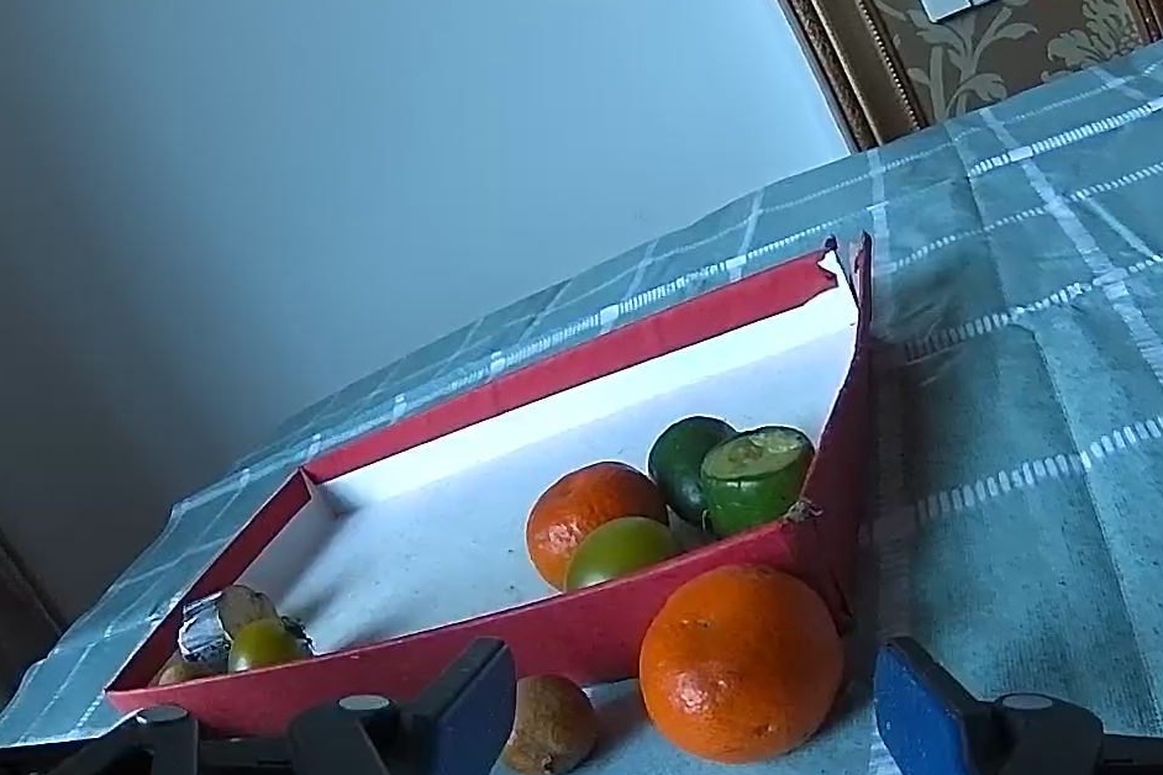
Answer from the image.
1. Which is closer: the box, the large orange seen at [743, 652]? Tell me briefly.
Looks like the large orange.
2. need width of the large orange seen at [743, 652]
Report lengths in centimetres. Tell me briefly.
Somewhere near 4.3 centimetres.
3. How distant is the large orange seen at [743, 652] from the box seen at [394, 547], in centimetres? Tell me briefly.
Roughly 26.9 centimetres in a straight line.
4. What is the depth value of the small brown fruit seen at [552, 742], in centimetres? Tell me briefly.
Estimated at 21.6 centimetres.
